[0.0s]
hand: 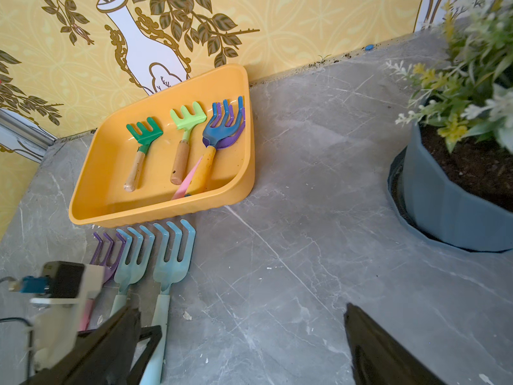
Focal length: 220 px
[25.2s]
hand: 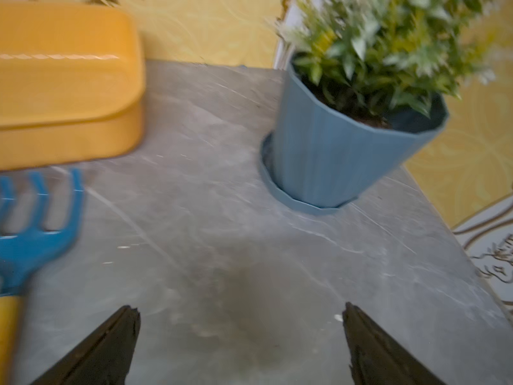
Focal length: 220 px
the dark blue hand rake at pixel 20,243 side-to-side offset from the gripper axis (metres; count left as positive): +0.188
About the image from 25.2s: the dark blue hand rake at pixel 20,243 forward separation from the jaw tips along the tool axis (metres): 0.087
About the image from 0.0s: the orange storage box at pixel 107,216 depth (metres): 0.343
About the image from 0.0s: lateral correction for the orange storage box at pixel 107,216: left
